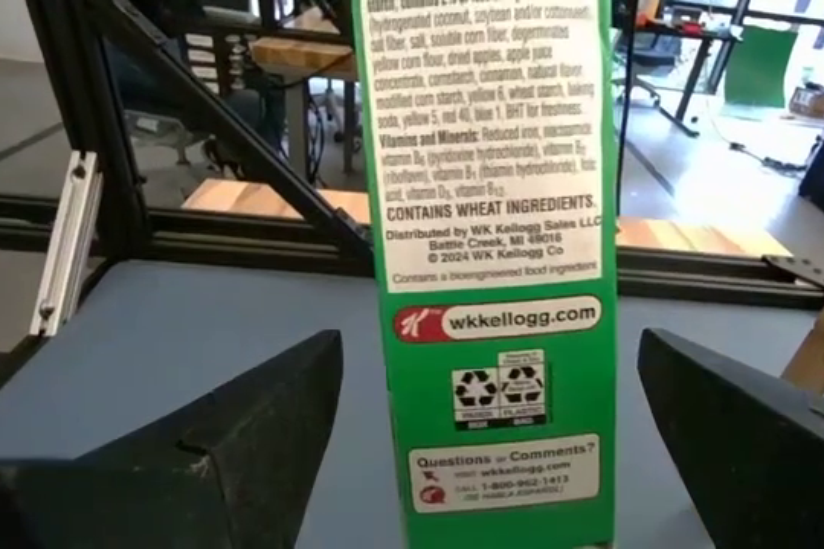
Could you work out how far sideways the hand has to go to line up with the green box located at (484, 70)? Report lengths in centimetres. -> The horizontal offset in the image from the tool tip to the green box located at (484, 70) is 0.6 centimetres left.
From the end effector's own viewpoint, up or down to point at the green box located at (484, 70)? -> Pointing the TCP at the green box located at (484, 70) means moving it in the image up.
